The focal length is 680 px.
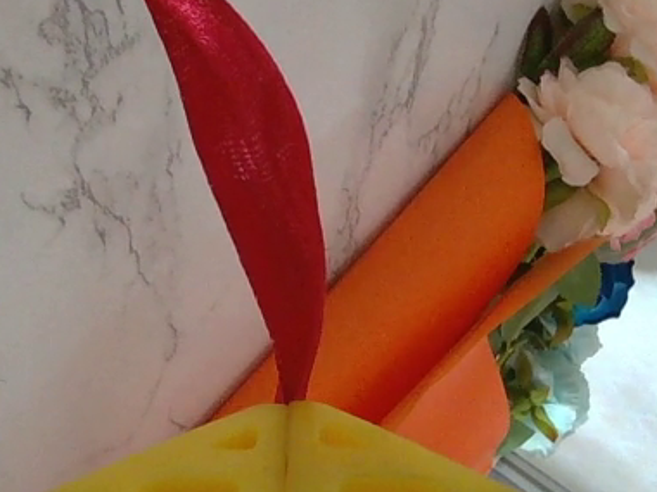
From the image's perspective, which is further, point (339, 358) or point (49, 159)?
point (339, 358)

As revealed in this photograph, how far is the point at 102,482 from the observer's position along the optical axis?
0.227 ft

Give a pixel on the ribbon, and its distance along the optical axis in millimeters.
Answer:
[232, 113], 88 millimeters

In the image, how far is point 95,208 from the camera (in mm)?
142

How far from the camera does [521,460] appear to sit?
89.7 centimetres

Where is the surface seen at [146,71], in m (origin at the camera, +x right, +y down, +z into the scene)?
(-0.037, -0.036, 0.135)

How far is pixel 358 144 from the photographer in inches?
8.50

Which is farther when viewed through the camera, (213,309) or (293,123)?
(213,309)

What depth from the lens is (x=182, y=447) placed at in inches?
3.02

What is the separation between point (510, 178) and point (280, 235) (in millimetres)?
189

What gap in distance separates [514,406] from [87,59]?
0.415 metres

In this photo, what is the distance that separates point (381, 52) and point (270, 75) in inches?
4.58

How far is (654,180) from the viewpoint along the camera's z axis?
0.879 ft

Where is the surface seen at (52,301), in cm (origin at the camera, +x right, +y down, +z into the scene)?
(-6.1, 1.2, 14.6)

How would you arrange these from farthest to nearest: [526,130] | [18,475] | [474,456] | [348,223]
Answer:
[474,456]
[526,130]
[348,223]
[18,475]

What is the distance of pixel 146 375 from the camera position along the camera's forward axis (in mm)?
188

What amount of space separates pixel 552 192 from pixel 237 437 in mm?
222

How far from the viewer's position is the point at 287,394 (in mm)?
95
